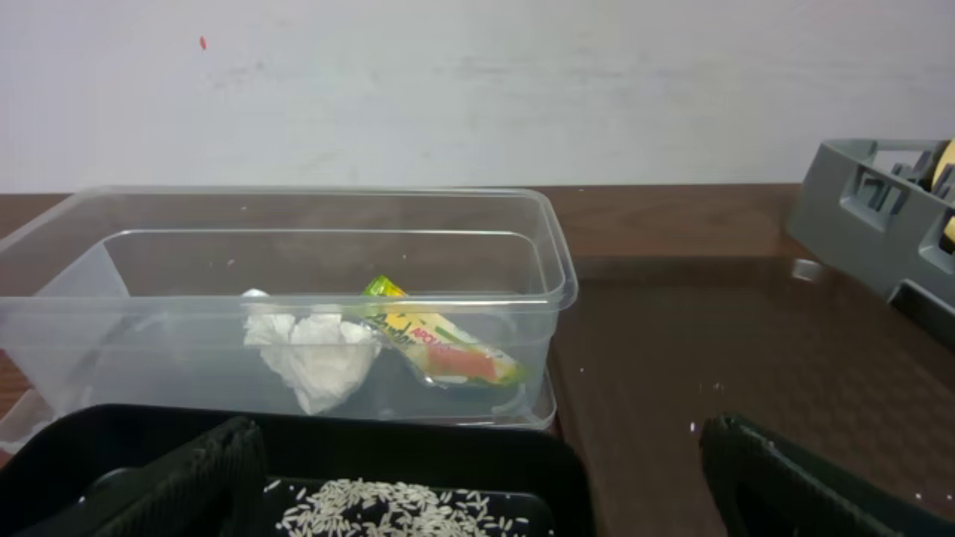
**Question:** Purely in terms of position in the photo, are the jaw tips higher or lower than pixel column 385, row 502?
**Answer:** higher

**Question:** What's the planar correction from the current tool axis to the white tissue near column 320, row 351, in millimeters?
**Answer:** 85mm left, then 81mm down

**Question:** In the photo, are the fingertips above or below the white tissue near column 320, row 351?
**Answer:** below

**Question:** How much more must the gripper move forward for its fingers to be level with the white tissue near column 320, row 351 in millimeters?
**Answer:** approx. 142mm

